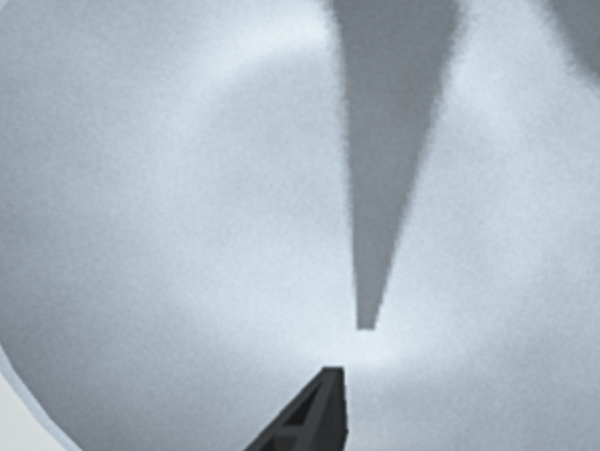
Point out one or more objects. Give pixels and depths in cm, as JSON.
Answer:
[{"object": "bowl", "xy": [331, 194], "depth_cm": 11.1}]

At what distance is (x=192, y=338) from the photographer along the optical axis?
12.9cm

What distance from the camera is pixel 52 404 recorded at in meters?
0.120

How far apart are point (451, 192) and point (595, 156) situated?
0.100 feet

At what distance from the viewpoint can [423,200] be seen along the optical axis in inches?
4.16

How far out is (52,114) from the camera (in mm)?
109

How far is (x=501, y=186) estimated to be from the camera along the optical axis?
0.100 m

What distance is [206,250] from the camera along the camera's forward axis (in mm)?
124

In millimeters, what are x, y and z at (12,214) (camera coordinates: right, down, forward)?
(-52, -2, 114)

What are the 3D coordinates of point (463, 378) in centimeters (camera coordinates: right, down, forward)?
(4.0, 3.7, 11.3)

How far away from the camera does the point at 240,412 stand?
12.8 centimetres

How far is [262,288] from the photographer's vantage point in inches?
4.83
